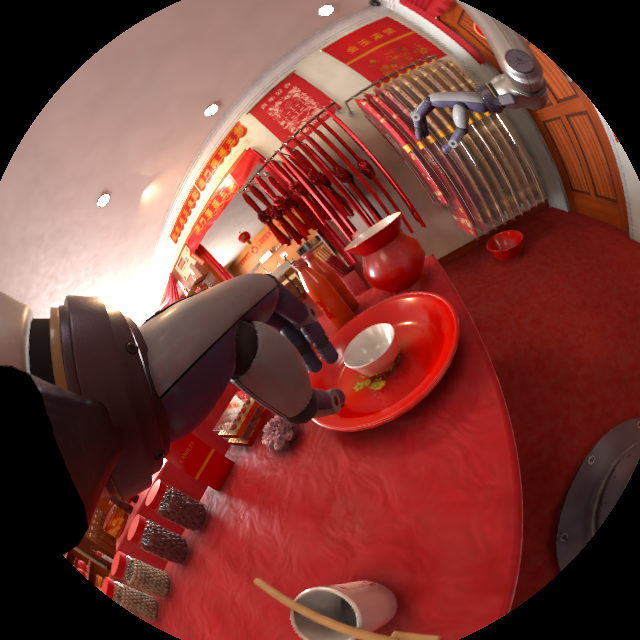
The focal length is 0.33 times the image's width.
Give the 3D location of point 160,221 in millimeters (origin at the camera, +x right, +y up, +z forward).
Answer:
(-2279, 1407, 2161)

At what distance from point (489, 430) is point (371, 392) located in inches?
8.89

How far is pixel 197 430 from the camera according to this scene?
1.093 meters

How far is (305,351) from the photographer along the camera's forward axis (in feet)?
0.626

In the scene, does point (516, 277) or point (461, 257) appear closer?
point (516, 277)

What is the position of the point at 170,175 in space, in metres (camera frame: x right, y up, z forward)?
(-1.710, 1.653, 1.563)

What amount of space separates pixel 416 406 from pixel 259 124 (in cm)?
248.7

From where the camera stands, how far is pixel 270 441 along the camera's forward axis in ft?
1.237

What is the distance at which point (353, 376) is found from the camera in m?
0.442

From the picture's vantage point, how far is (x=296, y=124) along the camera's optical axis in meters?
1.347

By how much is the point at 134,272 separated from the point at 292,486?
3.977 meters

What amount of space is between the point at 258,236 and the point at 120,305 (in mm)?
5999

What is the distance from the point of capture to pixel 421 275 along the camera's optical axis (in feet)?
1.746

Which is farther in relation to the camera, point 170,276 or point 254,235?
point 254,235

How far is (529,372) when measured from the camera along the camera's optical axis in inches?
22.03

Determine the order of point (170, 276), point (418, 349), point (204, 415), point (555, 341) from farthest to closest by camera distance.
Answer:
point (170, 276)
point (555, 341)
point (418, 349)
point (204, 415)

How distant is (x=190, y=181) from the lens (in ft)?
6.168

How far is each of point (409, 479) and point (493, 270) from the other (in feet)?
5.405

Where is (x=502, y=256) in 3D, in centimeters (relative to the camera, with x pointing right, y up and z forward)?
(135.8, 47.3, 109.7)

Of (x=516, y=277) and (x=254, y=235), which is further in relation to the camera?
(x=254, y=235)

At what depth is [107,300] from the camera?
2.223 metres

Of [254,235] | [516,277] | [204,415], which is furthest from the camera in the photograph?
[254,235]

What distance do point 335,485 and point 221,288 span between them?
12.43 inches
